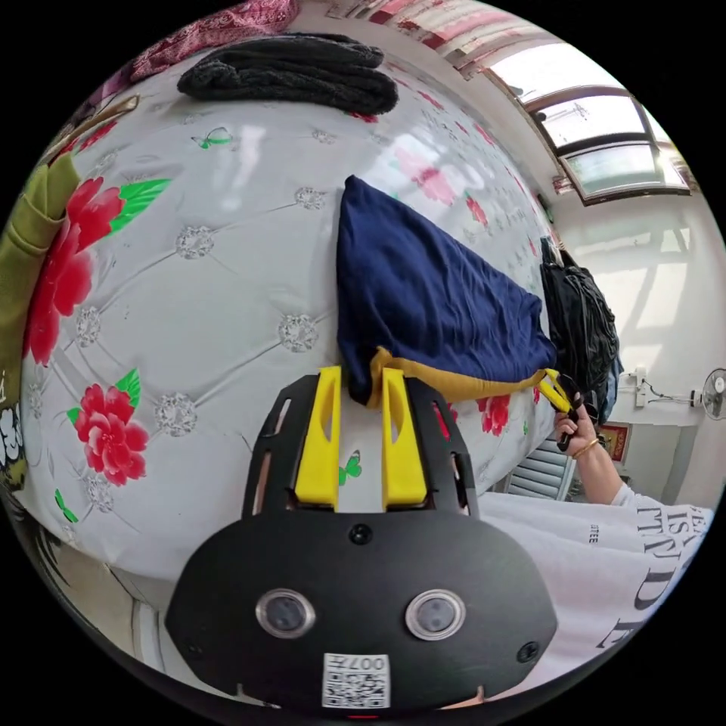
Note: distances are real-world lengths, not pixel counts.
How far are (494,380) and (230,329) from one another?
0.340 m

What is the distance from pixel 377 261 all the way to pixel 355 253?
24mm

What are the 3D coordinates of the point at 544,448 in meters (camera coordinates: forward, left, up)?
(1.556, -1.764, -0.782)

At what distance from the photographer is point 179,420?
121 mm

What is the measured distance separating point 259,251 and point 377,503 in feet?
0.897

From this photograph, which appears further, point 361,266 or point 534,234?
point 534,234

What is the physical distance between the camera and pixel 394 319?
20.4cm

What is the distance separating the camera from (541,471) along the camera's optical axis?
1.530 m

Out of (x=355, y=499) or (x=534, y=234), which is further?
(x=534, y=234)

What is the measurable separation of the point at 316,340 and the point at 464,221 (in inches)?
15.14

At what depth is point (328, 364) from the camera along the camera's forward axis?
0.612 ft

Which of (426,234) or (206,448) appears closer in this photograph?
(206,448)

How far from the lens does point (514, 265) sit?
45.0cm

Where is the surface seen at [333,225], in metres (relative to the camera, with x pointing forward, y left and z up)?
(0.191, 0.034, 0.150)

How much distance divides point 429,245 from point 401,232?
0.045m

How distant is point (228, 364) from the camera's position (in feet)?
0.471

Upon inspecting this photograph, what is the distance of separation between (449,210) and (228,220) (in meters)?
0.360

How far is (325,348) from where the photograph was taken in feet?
0.609

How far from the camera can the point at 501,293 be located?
34.6 cm

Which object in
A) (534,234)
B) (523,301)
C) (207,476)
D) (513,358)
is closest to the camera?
(207,476)

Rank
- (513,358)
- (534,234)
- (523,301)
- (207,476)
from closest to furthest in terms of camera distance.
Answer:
(207,476) → (513,358) → (523,301) → (534,234)

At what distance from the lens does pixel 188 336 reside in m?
0.127

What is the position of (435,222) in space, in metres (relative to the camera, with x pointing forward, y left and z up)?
(0.279, -0.112, 0.233)
